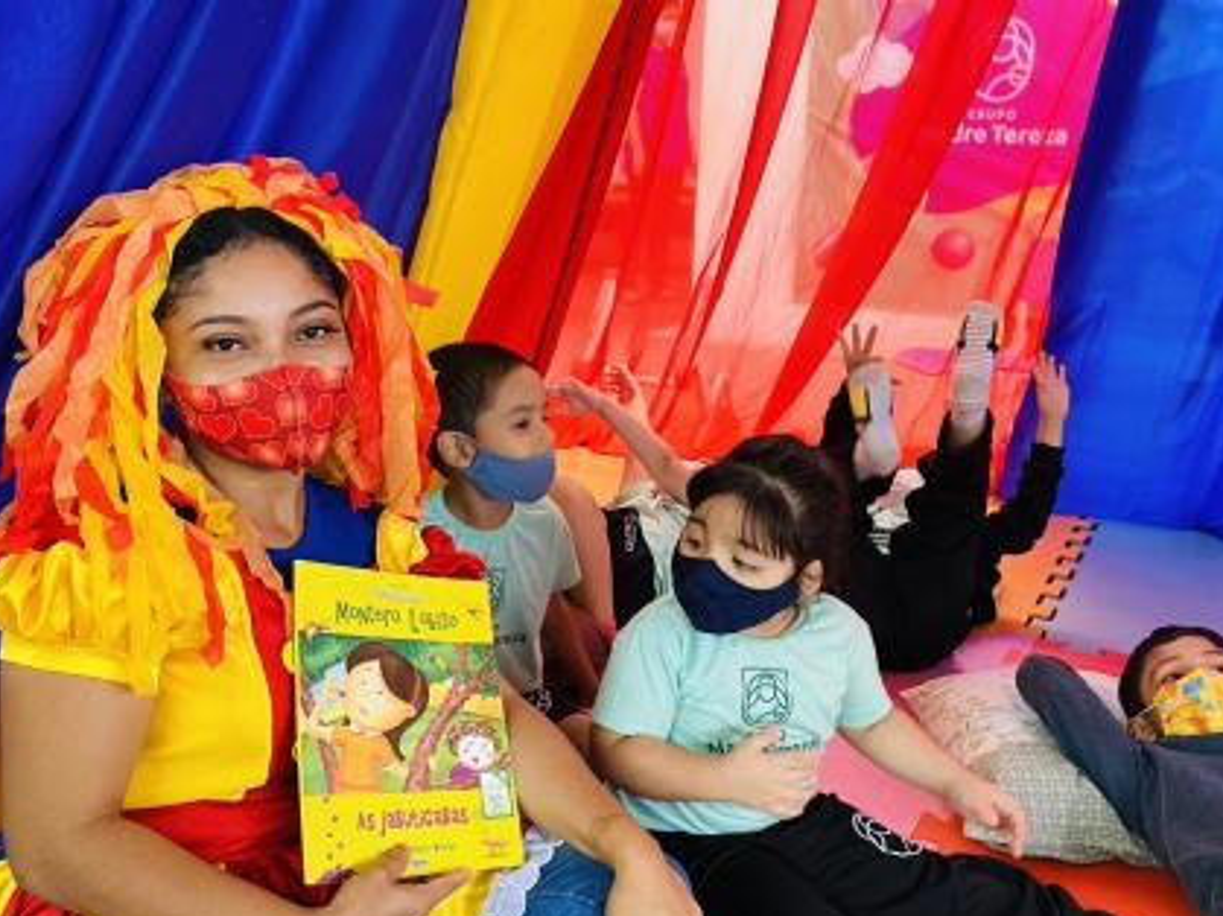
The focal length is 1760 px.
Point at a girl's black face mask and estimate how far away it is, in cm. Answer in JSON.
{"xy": [725, 596], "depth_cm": 162.2}
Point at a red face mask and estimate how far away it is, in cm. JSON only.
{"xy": [267, 415], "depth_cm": 133.6}
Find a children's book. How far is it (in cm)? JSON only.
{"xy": [401, 724], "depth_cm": 140.0}
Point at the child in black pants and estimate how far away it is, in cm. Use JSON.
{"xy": [827, 862], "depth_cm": 167.4}
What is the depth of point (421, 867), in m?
1.39
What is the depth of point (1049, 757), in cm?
198.9
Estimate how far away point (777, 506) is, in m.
1.62
